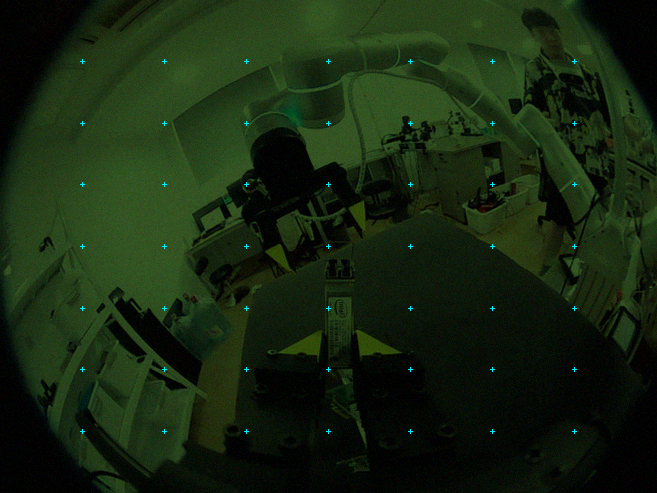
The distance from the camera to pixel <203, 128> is 7.4 ft.
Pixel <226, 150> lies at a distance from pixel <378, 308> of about 9.9 ft.
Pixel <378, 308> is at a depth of 1.5 ft.
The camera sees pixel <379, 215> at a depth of 6.3 ft.
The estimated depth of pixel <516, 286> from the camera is 1.1 ft.
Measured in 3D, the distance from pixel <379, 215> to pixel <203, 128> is 8.8 ft.
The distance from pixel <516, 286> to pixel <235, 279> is 10.0 ft.
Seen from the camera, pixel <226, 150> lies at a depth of 8.1 ft.
